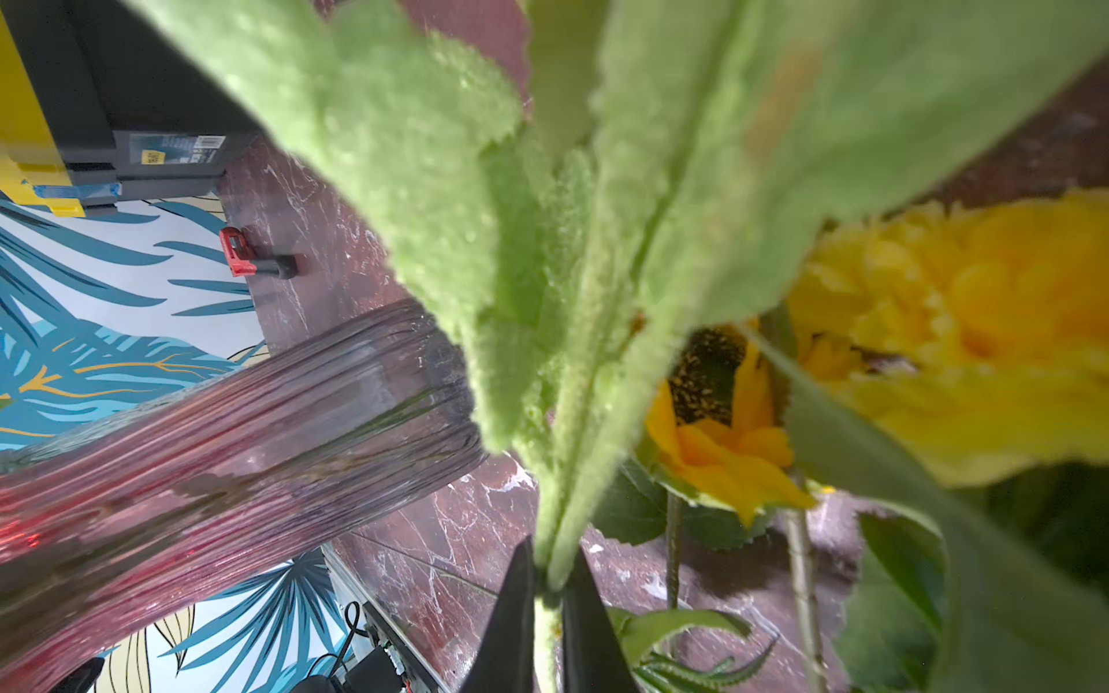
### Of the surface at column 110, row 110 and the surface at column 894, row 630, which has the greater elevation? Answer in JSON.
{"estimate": "surface at column 110, row 110"}

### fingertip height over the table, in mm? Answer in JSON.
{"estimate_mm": 81}

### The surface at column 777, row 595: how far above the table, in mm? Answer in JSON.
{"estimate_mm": 0}

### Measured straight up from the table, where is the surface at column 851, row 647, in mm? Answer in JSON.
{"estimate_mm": 35}

